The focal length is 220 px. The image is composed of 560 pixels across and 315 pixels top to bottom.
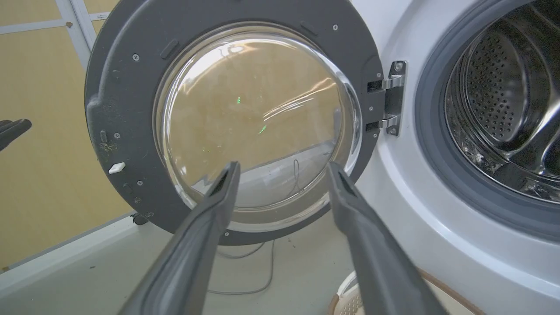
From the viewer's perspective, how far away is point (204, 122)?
0.968ft

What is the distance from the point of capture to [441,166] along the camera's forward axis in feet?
1.217

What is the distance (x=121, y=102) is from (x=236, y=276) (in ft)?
1.876

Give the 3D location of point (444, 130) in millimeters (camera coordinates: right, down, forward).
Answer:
(307, -49, 388)

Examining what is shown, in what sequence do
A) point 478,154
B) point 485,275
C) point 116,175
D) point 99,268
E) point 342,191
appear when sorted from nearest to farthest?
point 342,191 < point 116,175 < point 485,275 < point 478,154 < point 99,268

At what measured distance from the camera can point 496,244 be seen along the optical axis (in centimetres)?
32.5

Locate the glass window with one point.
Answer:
(263, 114)

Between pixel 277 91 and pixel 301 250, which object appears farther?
pixel 301 250

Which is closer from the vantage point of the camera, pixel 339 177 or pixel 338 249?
pixel 339 177

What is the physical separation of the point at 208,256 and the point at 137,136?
280 millimetres

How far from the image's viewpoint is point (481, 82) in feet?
1.838

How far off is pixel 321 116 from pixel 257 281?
530 millimetres

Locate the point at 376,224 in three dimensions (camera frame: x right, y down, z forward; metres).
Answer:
(0.033, 0.023, 0.071)

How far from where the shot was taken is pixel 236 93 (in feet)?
0.953

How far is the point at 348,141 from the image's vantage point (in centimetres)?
34.2

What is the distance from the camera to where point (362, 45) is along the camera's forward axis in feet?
1.066

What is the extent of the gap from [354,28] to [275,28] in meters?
0.121

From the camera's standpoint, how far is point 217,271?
0.658m
